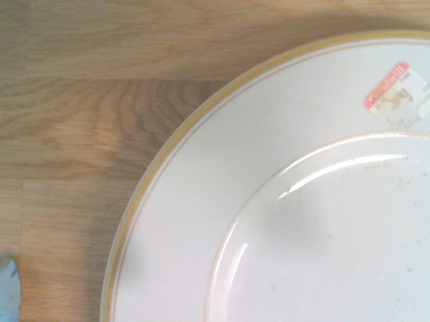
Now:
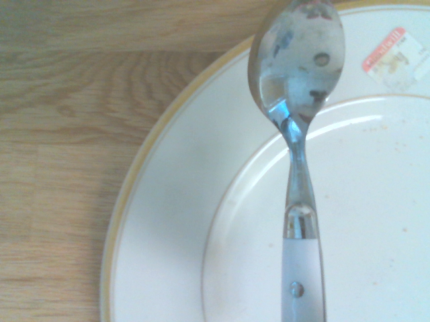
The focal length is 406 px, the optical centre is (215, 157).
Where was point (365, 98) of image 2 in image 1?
[367, 135]
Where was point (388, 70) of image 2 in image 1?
[391, 107]
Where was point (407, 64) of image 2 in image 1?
[411, 100]
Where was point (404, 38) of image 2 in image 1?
[407, 74]
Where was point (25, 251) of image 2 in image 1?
[15, 292]
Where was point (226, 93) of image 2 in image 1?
[223, 133]
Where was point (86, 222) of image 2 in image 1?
[78, 261]
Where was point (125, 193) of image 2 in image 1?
[119, 240]
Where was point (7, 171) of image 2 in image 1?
out of view
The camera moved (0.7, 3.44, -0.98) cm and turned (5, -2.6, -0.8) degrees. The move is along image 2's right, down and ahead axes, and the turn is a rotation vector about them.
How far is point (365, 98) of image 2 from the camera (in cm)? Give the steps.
Match in image 1: (367, 135)
Lens distortion: small
Without the rotation = (367, 135) rotated by (-5, 2.6, 0.8) degrees = (388, 173)
Disparity in y = 173 - 98 = 75 px
Pixels from centre = 173 - 157 = 16 px
Depth = (focal length × move down - pixels from centre × move ahead) / disparity = (406 × 3.44 - 16 × (-0.98)) / 75 = (1396.64 - (-15.68)) / 75 = 1412.32 / 75 = 18.8 cm
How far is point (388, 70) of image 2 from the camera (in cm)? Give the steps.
Match in image 1: (391, 107)
Lens distortion: small
Without the rotation = (391, 107) rotated by (-5, 2.6, 0.8) degrees = (413, 145)
Disparity in y = 145 - 70 = 75 px
Pixels from centre = 145 - 157 = -12 px
Depth = (focal length × move down - pixels from centre × move ahead) / disparity = (406 × 3.44 - (-12) × (-0.98)) / 75 = (1396.64 - 11.76) / 75 = 1384.88 / 75 = 18.5 cm
